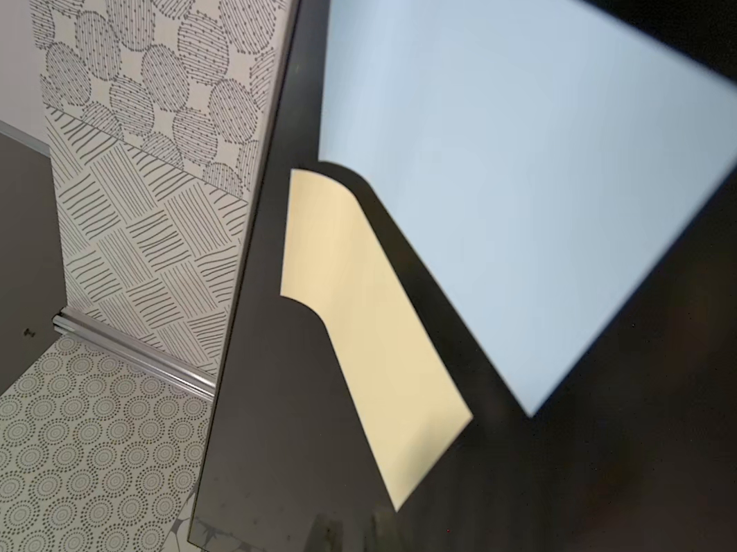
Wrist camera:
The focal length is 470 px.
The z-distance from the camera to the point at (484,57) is 7 cm.
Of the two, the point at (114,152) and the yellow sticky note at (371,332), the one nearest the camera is the yellow sticky note at (371,332).
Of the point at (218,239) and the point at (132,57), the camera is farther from the point at (218,239).
